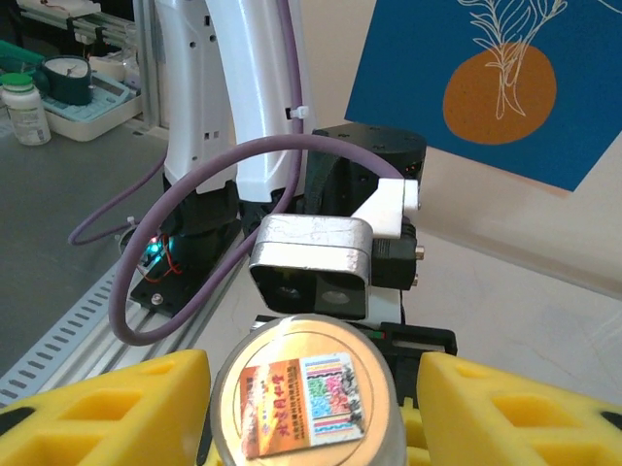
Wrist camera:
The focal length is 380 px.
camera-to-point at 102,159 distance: 661 millimetres.
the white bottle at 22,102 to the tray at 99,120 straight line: 117 millimetres.
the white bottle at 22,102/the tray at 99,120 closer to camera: The white bottle.
